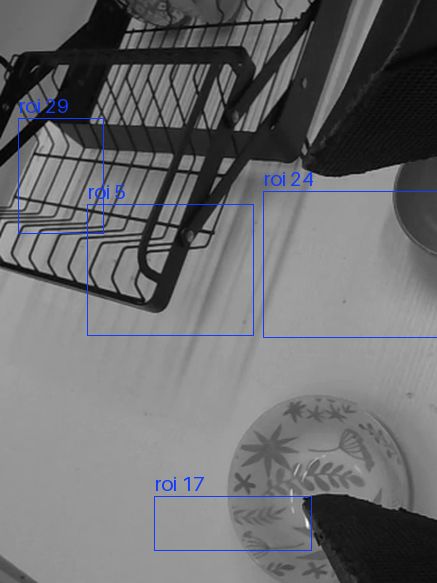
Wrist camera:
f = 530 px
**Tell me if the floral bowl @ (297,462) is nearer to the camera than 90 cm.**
Yes.

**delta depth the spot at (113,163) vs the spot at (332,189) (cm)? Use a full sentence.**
The difference in camera distance, the spot at (113,163) minus the spot at (332,189), is 12.7 cm.

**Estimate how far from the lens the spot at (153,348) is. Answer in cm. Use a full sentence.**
Judging by eye, the spot at (153,348) is 49.8 cm from the camera.

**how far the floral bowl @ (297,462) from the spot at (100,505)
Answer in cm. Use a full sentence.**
Measured in 3D, the distance from the floral bowl @ (297,462) to the spot at (100,505) is 20.0 cm.

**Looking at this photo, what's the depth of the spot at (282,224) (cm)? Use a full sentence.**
The picture puts the spot at (282,224) at a depth of 47.6 cm.

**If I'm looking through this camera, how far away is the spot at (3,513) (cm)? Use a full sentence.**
Relative to the camera, the spot at (3,513) sits at a depth of 51.9 cm.

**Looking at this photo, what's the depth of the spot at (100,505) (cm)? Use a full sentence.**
The spot at (100,505) sits 47.2 cm from the camera.

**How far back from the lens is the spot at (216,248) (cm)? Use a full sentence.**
Seen from the camera, the spot at (216,248) lies at a depth of 50.0 cm.

